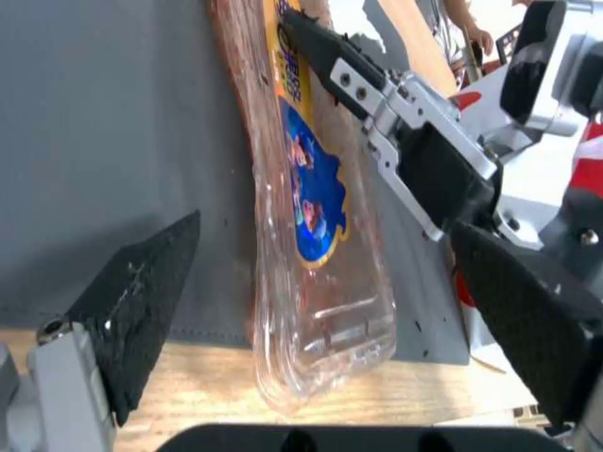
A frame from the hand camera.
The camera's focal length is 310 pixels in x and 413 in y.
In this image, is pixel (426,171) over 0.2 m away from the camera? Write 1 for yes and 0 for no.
0

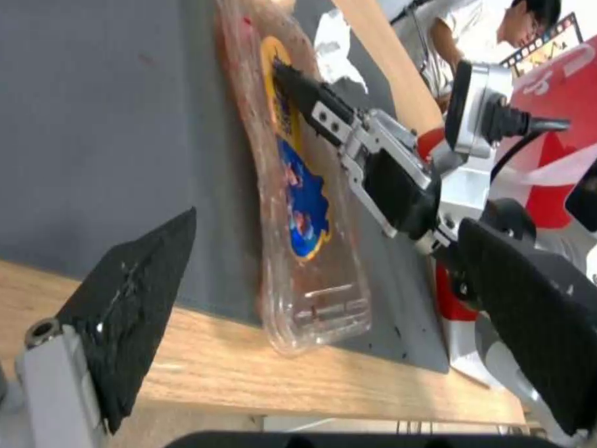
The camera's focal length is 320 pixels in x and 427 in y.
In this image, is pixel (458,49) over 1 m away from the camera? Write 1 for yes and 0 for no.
1

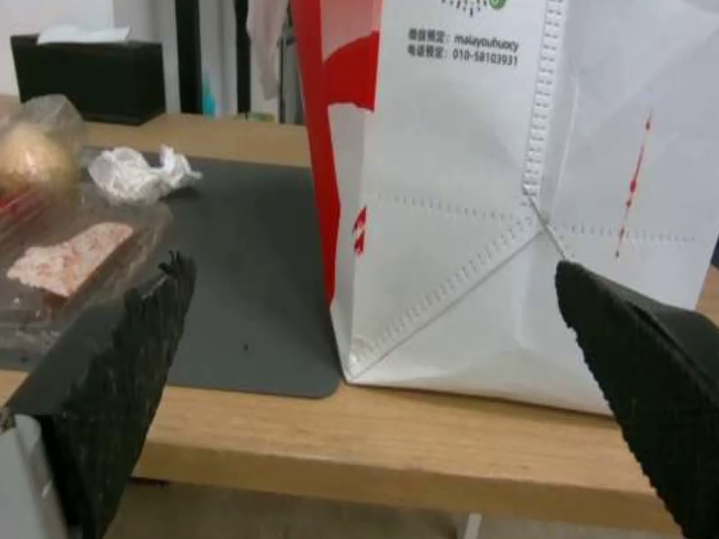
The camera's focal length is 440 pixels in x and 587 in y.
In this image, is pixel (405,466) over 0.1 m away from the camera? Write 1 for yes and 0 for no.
1

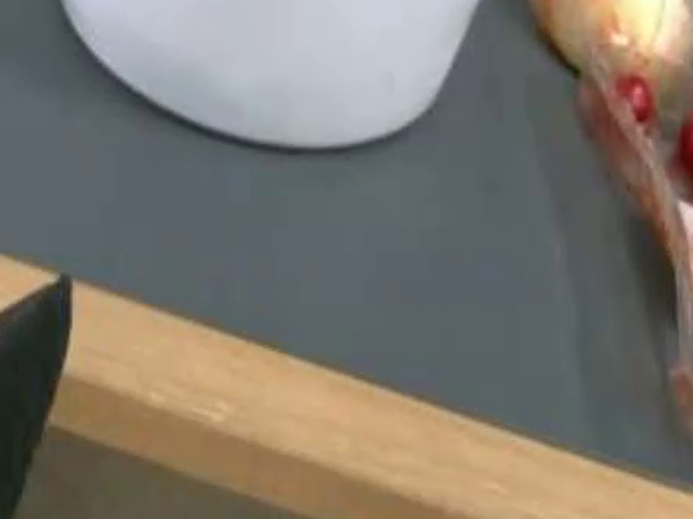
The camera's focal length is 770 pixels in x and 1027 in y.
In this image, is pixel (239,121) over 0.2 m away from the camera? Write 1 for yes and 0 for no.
1

